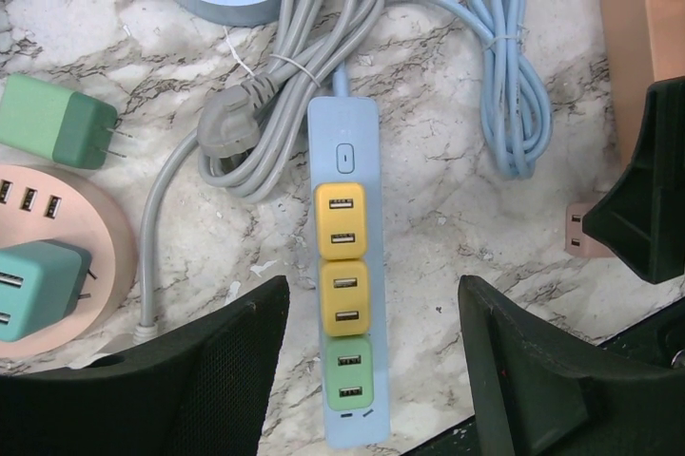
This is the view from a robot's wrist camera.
Turn the picture a quarter turn clockwise: would the pale blue power strip at [343, 116] be above or below the green plug at [52, 121]?
Below.
If the pale blue power strip at [343, 116] had been mistakenly moved to exactly where the green plug at [52, 121] is, which way would it need to go back in the image, left or right?
Right.
